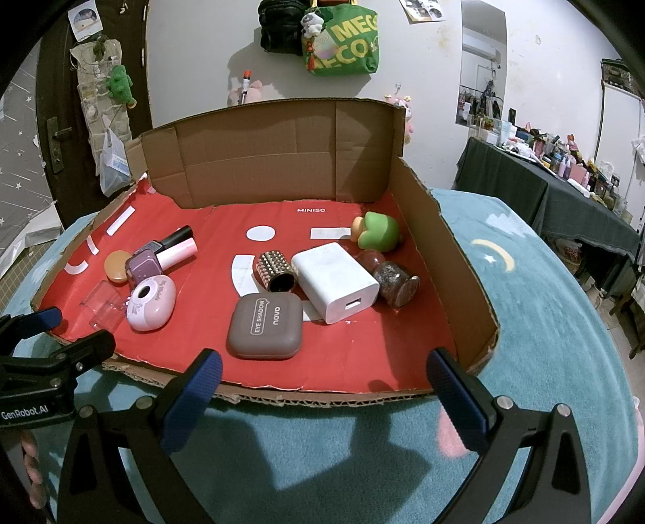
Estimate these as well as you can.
| true width of the brown case located at column 264, row 325 | 1.9 inches. |
| the brown case located at column 264, row 325 vs the cardboard tray located at column 258, row 161 farther | The cardboard tray. |
